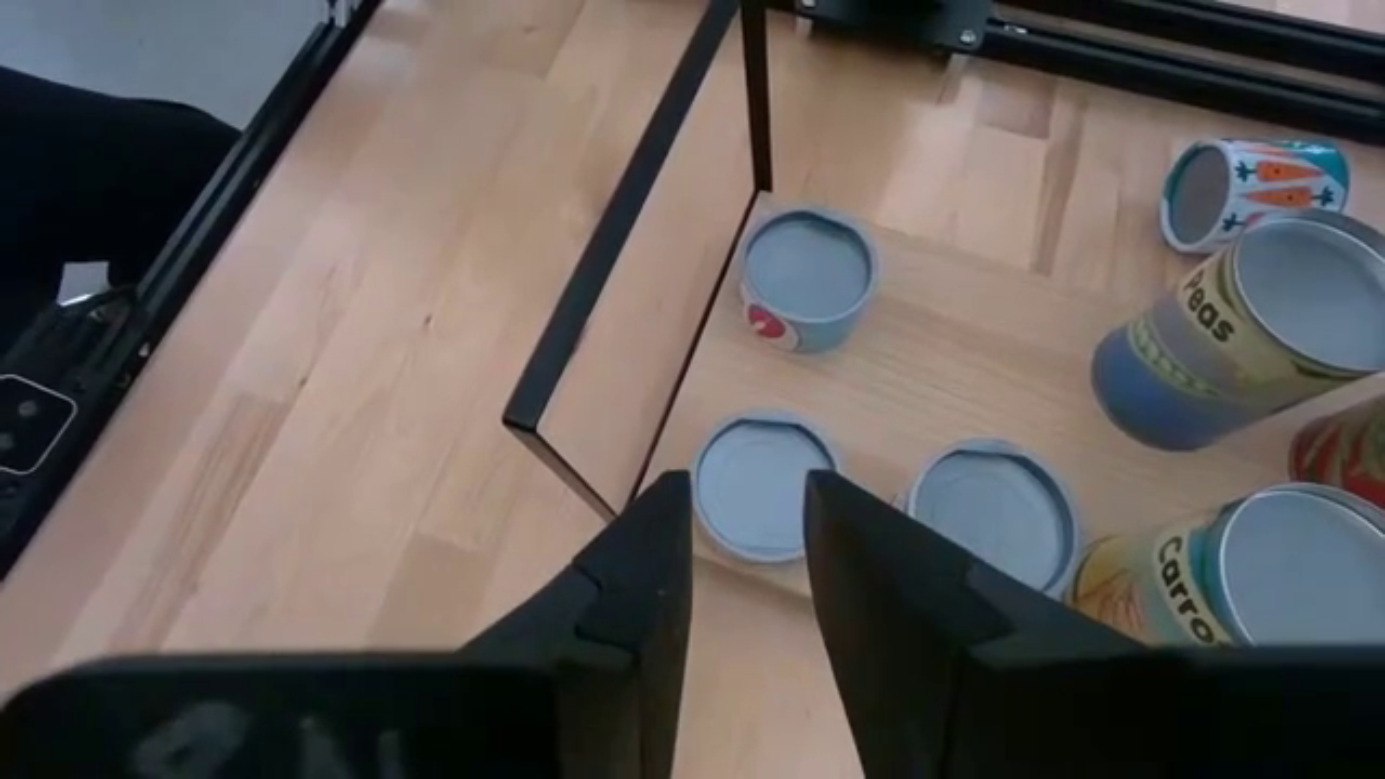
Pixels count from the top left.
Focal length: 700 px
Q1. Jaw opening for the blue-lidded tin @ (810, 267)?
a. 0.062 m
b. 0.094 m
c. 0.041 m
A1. a

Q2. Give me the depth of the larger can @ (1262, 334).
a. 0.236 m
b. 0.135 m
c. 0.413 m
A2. a

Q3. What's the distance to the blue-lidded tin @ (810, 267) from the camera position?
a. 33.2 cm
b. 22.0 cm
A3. a

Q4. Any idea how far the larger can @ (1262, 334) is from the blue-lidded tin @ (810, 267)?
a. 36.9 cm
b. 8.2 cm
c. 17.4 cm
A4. c

